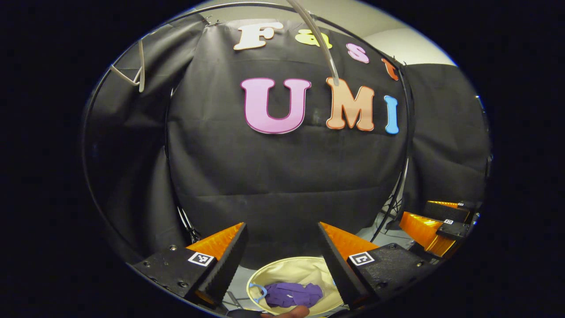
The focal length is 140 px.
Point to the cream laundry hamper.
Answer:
[304,270]

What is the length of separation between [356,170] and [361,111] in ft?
1.139

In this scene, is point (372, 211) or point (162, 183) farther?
point (372, 211)

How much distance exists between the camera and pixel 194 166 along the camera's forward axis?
19.75 inches

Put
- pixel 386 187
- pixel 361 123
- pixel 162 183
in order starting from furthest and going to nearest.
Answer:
pixel 386 187 → pixel 361 123 → pixel 162 183

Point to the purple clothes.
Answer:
(293, 294)

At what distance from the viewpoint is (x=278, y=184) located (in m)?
0.610

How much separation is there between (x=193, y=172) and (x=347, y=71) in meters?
0.934

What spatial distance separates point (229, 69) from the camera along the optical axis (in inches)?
18.22

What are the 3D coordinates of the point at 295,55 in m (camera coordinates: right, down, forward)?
(0.063, -0.574, 0.486)

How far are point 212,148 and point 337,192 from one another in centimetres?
61.4

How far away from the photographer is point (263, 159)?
57.6cm

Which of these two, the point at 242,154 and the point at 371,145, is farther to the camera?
the point at 371,145

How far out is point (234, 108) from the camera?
50.6 cm

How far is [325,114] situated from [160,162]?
0.760 meters

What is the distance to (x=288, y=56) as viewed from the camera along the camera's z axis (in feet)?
1.590

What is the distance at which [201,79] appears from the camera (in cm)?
43.6

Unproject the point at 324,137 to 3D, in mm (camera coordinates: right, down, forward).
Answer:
(190, -127, 611)

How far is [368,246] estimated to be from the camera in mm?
77
